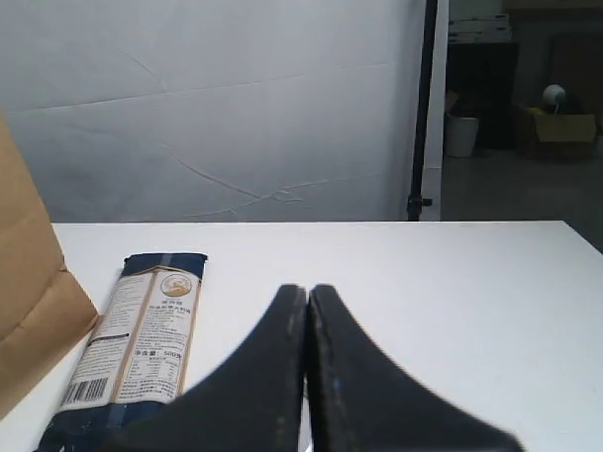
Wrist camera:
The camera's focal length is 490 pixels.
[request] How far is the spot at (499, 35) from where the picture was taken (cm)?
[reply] 262.4
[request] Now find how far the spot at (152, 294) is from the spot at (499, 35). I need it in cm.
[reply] 268.1
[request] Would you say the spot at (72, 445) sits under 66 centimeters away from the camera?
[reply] yes
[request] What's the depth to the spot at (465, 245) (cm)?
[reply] 63.5
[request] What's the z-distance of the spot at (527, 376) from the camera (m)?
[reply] 0.419
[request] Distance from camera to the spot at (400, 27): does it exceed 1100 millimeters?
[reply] no
